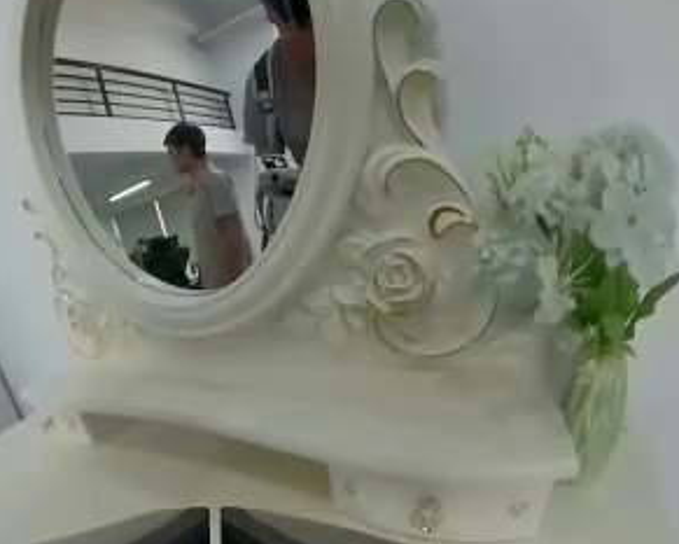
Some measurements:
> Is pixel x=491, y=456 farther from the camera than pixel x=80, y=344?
No
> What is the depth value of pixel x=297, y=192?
13.2 inches
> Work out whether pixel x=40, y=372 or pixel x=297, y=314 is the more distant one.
Pixel x=40, y=372
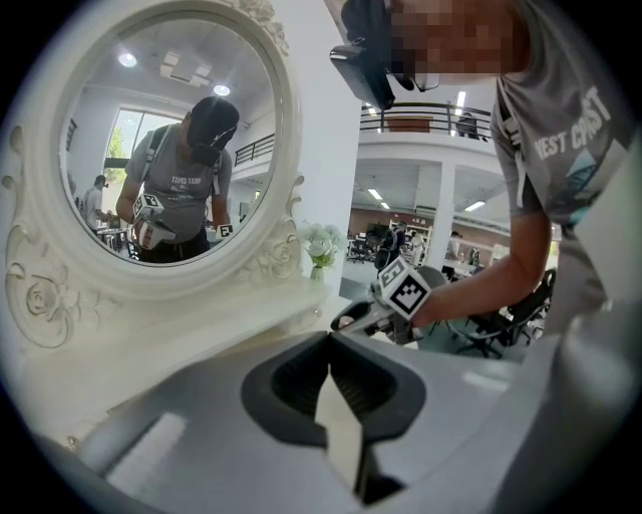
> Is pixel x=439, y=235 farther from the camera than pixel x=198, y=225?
Yes
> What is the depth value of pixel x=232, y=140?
9.5 inches
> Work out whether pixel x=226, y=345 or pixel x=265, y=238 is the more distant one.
Pixel x=265, y=238
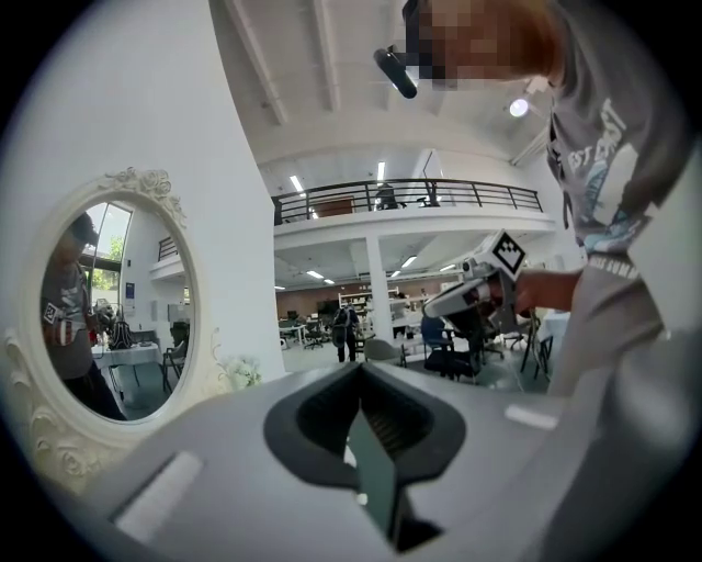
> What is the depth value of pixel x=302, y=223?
124.3 inches
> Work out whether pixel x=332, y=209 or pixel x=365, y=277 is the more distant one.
Pixel x=365, y=277
